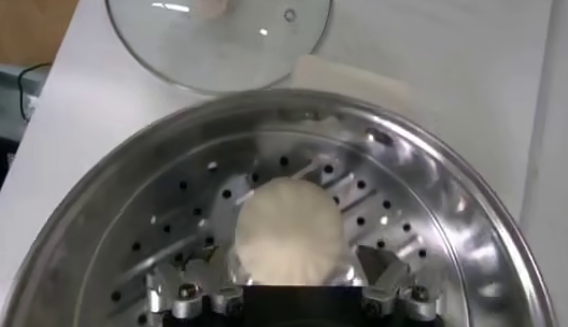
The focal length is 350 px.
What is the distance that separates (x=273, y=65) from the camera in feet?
1.43

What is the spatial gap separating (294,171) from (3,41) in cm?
131.2

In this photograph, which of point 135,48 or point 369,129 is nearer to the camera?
point 369,129

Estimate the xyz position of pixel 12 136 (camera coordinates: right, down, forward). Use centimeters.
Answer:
(-65.0, -6.6, 81.9)

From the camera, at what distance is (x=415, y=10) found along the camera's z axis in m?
0.47

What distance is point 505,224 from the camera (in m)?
0.20

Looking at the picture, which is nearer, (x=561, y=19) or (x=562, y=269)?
(x=562, y=269)

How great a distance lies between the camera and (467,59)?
0.47m

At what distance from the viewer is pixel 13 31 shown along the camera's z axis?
112.4 centimetres

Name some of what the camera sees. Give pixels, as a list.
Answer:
- round clear glass lid (216, 24)

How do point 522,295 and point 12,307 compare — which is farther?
point 522,295

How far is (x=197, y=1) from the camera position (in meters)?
0.44

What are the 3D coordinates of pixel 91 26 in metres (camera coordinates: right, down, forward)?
(-0.234, -0.167, 0.423)

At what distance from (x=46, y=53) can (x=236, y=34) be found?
39.66 inches

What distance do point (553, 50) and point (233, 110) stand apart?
50.2cm

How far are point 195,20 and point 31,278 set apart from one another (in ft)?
1.15

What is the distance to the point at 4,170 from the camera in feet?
2.66

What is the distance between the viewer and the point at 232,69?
1.410 feet
